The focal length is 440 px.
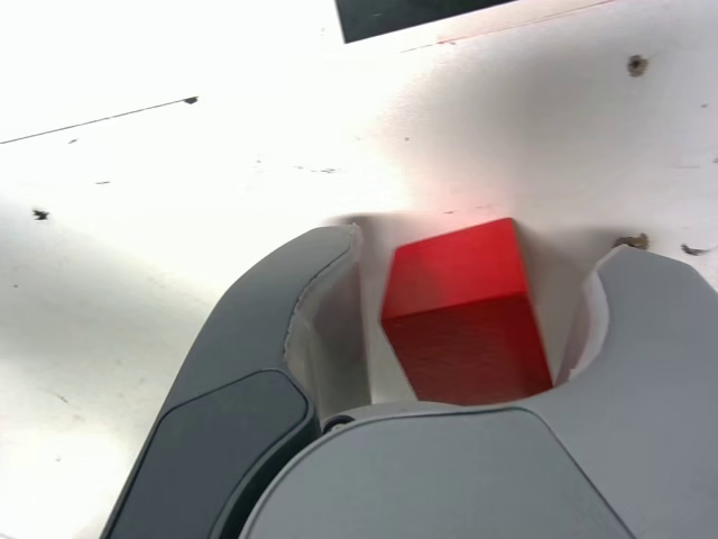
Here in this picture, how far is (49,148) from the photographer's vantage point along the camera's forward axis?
158 mm

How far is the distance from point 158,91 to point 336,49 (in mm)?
59

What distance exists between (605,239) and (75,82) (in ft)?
0.583

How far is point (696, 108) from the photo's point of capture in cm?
11.3

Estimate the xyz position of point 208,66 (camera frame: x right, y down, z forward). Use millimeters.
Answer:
(-44, -61, 131)

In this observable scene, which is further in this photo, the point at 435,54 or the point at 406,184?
the point at 406,184

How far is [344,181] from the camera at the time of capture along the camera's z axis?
0.143 metres

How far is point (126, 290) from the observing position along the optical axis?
19.1cm

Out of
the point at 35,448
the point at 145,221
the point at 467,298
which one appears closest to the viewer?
the point at 467,298

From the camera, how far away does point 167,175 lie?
0.155m

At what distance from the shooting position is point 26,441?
0.289m

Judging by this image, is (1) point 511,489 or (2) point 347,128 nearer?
(1) point 511,489

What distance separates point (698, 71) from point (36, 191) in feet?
0.723

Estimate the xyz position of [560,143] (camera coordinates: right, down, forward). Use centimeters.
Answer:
(5.8, -3.6, 12.4)

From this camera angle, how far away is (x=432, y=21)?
114mm

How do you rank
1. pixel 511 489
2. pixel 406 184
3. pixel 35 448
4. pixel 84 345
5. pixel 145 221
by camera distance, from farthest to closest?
pixel 35 448, pixel 84 345, pixel 145 221, pixel 406 184, pixel 511 489

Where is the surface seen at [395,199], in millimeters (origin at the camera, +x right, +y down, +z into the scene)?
(13, -23, 143)

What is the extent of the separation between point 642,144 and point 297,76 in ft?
0.325

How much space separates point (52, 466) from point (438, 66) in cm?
35.3

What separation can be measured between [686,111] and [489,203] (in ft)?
0.180

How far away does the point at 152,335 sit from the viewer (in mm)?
204

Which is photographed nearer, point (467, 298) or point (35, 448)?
point (467, 298)

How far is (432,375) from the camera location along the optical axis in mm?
132
